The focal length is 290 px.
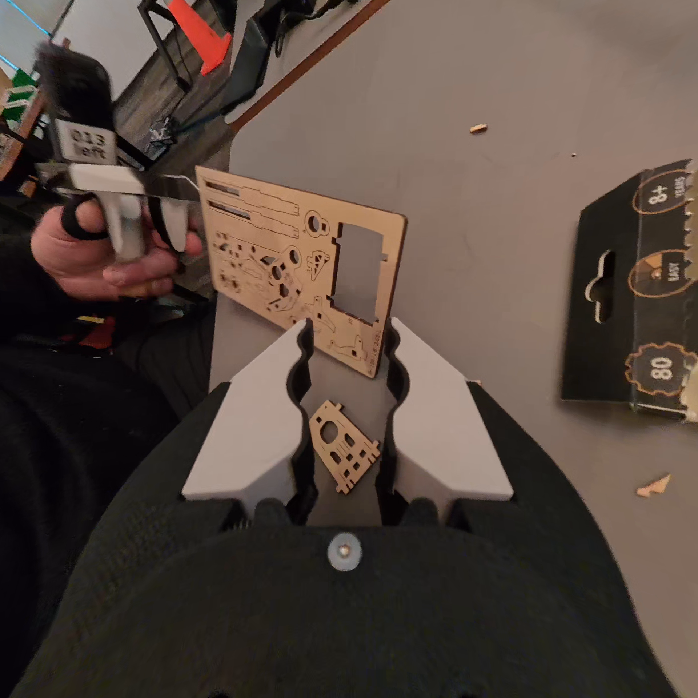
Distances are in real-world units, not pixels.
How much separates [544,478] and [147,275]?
33.0cm

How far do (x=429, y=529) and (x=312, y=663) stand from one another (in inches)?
1.00

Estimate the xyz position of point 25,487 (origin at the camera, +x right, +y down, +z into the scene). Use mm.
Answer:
(-190, 81, 172)

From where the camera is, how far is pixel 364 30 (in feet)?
0.95

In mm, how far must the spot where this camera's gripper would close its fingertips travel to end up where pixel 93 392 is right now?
256

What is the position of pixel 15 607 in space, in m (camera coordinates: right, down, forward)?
(-0.168, 0.130, 0.147)

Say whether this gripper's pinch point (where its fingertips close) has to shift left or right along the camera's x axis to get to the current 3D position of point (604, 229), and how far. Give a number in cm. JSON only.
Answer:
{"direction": "right", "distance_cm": 10.9}

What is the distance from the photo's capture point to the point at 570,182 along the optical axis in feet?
0.50

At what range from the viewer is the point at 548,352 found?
0.14 metres

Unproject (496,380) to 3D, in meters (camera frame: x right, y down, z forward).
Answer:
(0.072, 0.016, 0.143)

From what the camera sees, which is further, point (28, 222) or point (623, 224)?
point (28, 222)

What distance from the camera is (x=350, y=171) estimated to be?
24.2 centimetres

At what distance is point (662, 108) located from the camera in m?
0.14

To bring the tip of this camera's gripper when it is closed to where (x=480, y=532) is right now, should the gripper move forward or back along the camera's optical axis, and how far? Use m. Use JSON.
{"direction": "back", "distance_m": 0.097}

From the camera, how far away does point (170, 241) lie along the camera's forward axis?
0.870 ft

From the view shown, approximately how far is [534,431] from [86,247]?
0.36m

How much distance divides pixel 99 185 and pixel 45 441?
0.568ft

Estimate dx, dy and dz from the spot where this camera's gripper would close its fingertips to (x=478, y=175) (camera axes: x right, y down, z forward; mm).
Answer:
(79, -92, 28)

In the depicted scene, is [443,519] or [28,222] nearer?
[443,519]

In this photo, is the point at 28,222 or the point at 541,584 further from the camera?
the point at 28,222

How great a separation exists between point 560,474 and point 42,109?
2599 millimetres

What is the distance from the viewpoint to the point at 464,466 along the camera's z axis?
0.07m

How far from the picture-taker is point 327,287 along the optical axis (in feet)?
0.54

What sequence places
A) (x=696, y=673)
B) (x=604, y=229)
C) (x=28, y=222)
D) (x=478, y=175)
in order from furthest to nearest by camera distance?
(x=28, y=222), (x=478, y=175), (x=604, y=229), (x=696, y=673)

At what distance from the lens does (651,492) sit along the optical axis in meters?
0.11

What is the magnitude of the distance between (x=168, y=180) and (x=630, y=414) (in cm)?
31.5

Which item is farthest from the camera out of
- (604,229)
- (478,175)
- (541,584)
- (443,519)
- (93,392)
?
(93,392)
